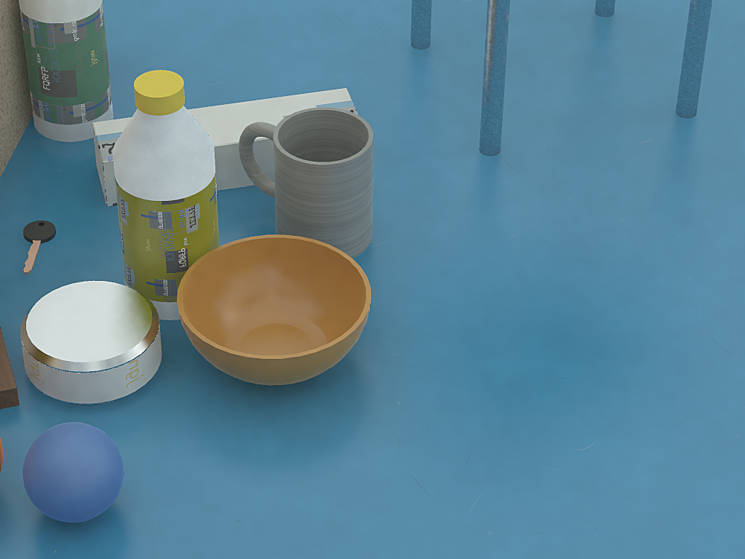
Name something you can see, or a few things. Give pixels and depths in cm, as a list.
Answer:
- mug (316, 187): 123.3 cm
- ball (73, 472): 105.3 cm

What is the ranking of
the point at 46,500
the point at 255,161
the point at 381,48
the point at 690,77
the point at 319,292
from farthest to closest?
the point at 381,48, the point at 690,77, the point at 255,161, the point at 319,292, the point at 46,500

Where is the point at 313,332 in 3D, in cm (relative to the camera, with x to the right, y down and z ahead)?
(-3.8, 3.3, 121.2)

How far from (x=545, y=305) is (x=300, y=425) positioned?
0.193 metres

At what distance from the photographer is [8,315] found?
4.032 ft

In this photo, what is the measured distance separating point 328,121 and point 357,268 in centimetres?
12.9

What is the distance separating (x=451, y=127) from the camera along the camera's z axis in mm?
1398

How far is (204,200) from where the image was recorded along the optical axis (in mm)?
1182

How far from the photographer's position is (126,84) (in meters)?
1.437

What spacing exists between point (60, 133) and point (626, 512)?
1.708 ft

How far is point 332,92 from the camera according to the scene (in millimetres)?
1362

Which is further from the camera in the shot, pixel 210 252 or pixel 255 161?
pixel 255 161

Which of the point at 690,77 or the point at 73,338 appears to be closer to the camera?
the point at 73,338

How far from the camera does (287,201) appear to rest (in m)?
1.252

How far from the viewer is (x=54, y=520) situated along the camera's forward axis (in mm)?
1090

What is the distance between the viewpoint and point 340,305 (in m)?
1.210

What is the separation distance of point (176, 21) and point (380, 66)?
173 mm

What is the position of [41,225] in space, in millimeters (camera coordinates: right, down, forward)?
(-225, -37, 1301)
